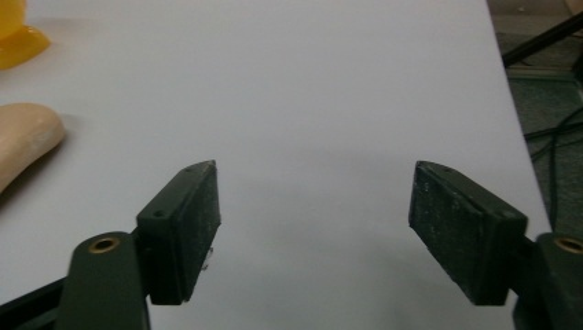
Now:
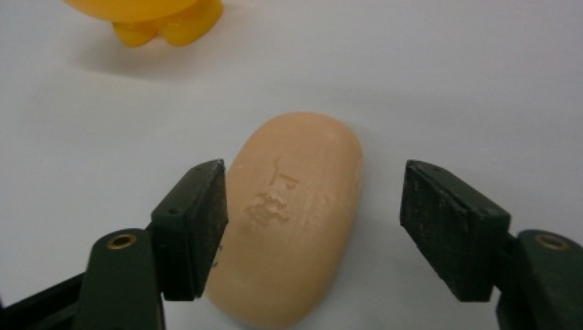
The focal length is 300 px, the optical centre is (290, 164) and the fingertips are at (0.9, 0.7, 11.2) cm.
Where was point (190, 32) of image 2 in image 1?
[12, 58]
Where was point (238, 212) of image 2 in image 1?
out of view
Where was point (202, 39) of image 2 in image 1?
[22, 66]
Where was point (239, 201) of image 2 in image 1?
out of view
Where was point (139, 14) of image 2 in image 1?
out of view
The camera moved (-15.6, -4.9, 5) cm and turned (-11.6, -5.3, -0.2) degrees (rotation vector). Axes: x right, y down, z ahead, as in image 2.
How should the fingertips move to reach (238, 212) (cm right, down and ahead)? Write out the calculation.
Same point in image 1: out of view, so can't triangulate
Estimated depth ≈ 11.9 cm
Right of the camera = (x - centre x) × depth / focal length = (238 - 290) × 11.9 / 300 = -2.1 cm
Down from the camera = (y - centre y) × depth / focal length = (212 - 164) × 11.9 / 300 = 1.9 cm
Offset = (right, down, depth) - fingertips = (-2.1, 1.9, 11.9) - (0.9, 0.7, 11.2) = (-3.0, 1.2, 0.7) cm
Between the fingers? maybe
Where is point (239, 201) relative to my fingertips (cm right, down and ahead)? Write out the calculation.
Same point in image 1: out of view, so can't triangulate
Estimated depth ≈ 12.0 cm
Right of the camera = (x - centre x) × depth / focal length = (239 - 290) × 12.0 / 300 = -2.0 cm
Down from the camera = (y - centre y) × depth / focal length = (201 - 164) × 12.0 / 300 = 1.5 cm
Offset = (right, down, depth) - fingertips = (-2.0, 1.5, 12.0) - (0.9, 0.7, 11.2) = (-2.9, 0.8, 0.8) cm
Between the fingers? maybe
